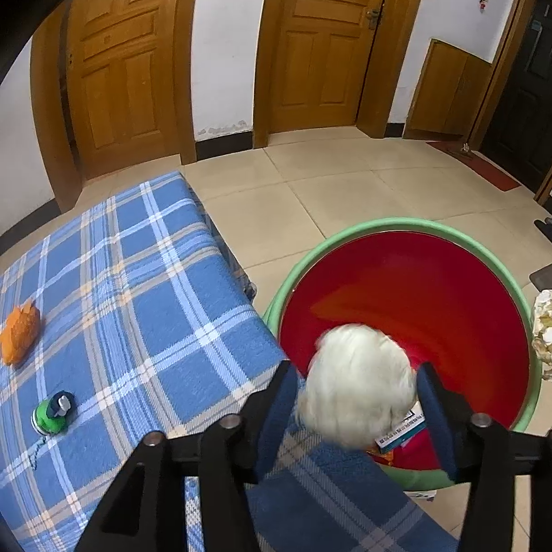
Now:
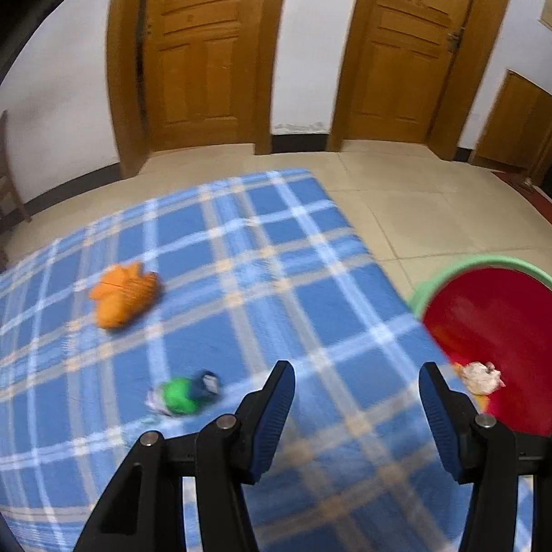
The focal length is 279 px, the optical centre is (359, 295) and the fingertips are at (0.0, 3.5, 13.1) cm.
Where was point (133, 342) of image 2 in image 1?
[28, 374]
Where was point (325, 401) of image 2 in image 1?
[149, 415]
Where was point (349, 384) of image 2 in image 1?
[171, 395]
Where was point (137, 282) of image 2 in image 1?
[21, 319]
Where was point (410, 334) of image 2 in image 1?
[239, 330]
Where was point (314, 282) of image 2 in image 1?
[152, 289]
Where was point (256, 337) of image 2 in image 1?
[102, 353]
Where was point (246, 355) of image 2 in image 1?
[94, 372]
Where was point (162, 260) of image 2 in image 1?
[46, 293]
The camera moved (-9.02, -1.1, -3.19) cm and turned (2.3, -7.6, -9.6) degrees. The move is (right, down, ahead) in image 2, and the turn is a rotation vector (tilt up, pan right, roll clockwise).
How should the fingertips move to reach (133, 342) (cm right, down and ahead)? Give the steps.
Match in image 1: (28, 374)
Lens distortion: too large to triangulate
Depth ≈ 14.9 cm
Right of the camera ≈ -16.2 cm
Down from the camera ≈ 3.4 cm
Offset = (right, down, depth) - fingertips = (-16.2, 3.4, 14.9) - (0.0, 3.5, 13.1) = (-16.2, -0.1, 1.8) cm
Between the fingers? no
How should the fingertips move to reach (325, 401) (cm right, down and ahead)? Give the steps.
Match in image 1: (149, 415)
Lens distortion: too large to triangulate
Depth ≈ 15.7 cm
Right of the camera ≈ -2.1 cm
Down from the camera ≈ 6.3 cm
Offset = (right, down, depth) - fingertips = (-2.1, 6.3, 15.7) - (0.0, 3.5, 13.1) = (-2.1, 2.8, 2.6) cm
Between the fingers? no
